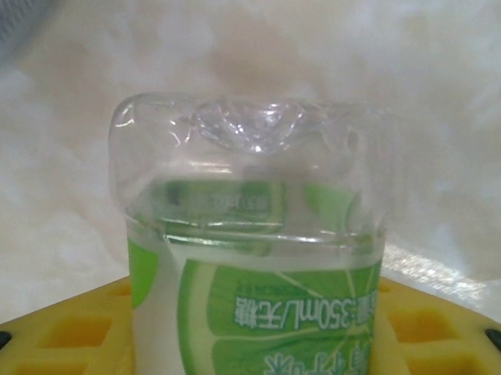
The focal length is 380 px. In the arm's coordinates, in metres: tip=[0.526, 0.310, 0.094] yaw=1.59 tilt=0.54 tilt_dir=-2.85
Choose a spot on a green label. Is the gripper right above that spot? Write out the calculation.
Green label: at (248, 322)
Spot straight below the gripper: (238, 291)
Gap right in the image ≈ 0.007 m
Gap up in the image ≈ 0.008 m (measured in the arm's xy plane; from this camera angle, the point appears below the landing spot)
Image right, in the arm's axes = (cos(yaw), sin(yaw)) = (cos(1.59), sin(1.59)) = (-0.019, 1.000)
Image up, in the arm's axes = (-sin(yaw), cos(yaw)) = (-1.000, -0.019)
Move = gap right × image right + gap up × image up = 0.007 × (-0.019, 1.000) + 0.008 × (-1.000, -0.019) = (-0.008, 0.007) m
Goal = tip + move = (0.526, 0.310) + (-0.008, 0.007) = (0.518, 0.317) m
Distance to move = √((-0.008)² + 0.007²) = 0.011 m
Lined up (within 0.02 m)? 0.011 < 0.02, so yes
